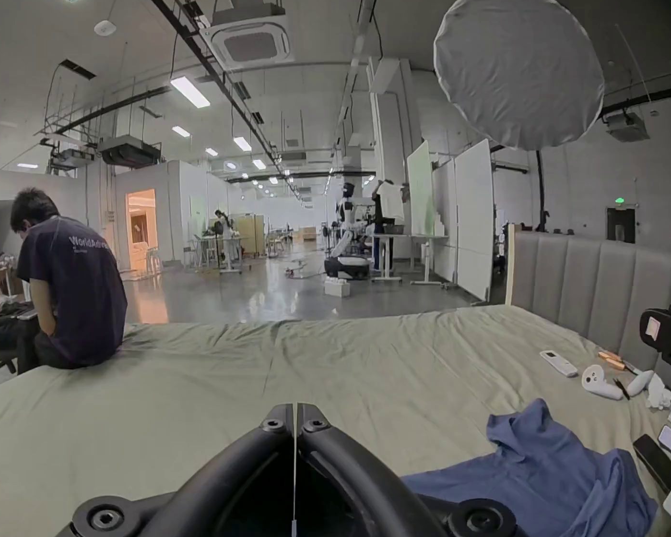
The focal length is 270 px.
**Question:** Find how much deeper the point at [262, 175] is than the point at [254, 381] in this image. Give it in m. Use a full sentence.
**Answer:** The camera's distance to the point at [262, 175] is greater than its distance to the point at [254, 381] by 6.5 m.

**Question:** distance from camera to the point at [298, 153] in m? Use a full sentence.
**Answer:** From the viewpoint of this photo, the point at [298, 153] is 7.5 m away.

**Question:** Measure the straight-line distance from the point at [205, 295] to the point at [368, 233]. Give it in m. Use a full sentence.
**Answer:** Between the point at [205, 295] and the point at [368, 233], the distance is 2.7 m.

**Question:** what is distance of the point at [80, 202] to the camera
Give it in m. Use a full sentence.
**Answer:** The z-distance from the camera to the point at [80, 202] is 5.0 m.

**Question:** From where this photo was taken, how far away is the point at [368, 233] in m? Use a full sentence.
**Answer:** From the lens, the point at [368, 233] is about 4.5 m away.

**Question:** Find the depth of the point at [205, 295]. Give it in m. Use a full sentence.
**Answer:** The distance from the camera to the point at [205, 295] is 3.7 m.

